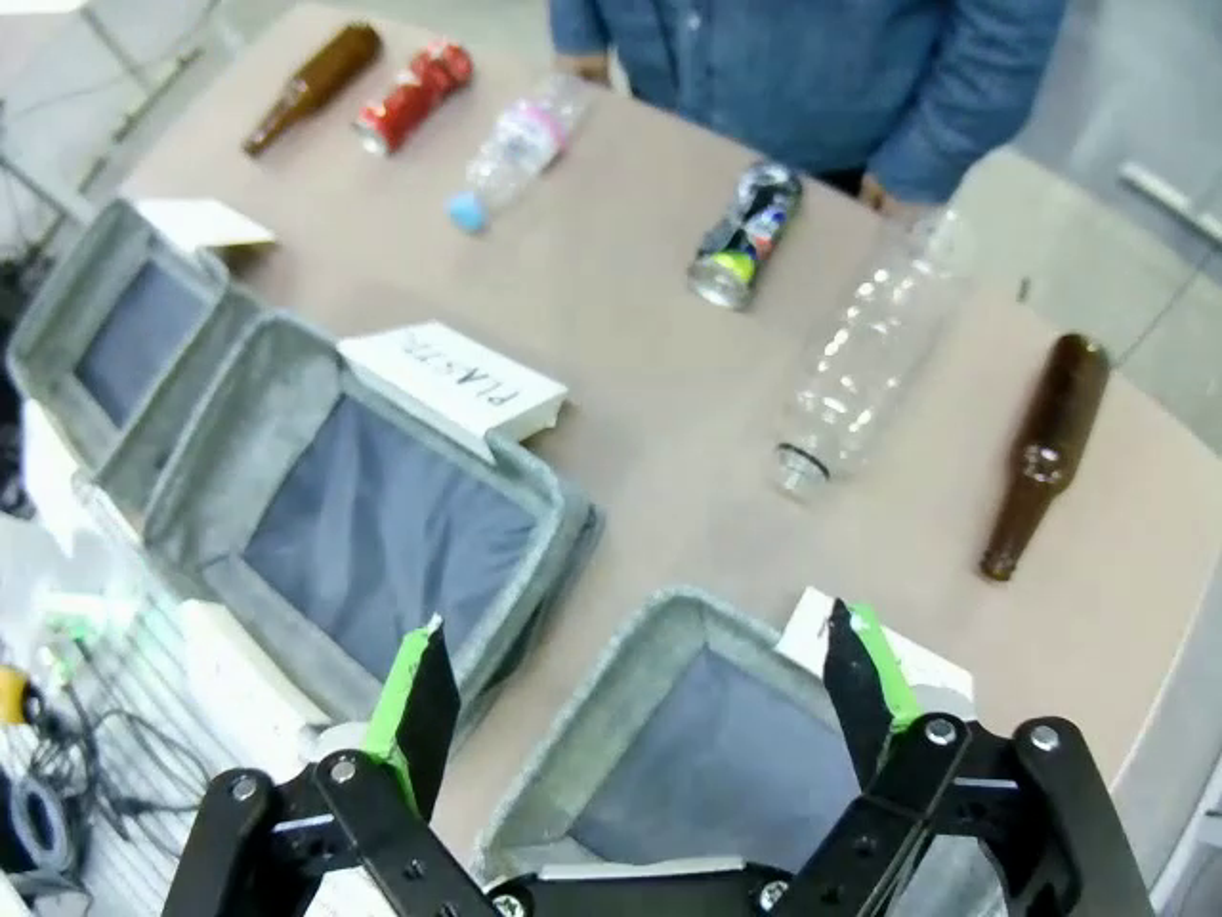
Query: To reach the brown bottle at (1051, 444), which way would the black patterned can at (732, 256) need to slide across the image, right or left?
Result: right
Query: Toward the black patterned can at (732, 256) in the image: is the brown bottle at (1051, 444) moved up or down?
Result: up
Query: Is the brown bottle at (1051, 444) sitting left or right of the red can at (440, 71) in the photo?
Result: right
Query: Within the camera frame, is the black patterned can at (732, 256) situated up or down from the red can at (440, 71)?
Result: down
Query: With the gripper fingers opening to 3 inches, is the black patterned can at (732, 256) too wide to fit between them?
Result: No
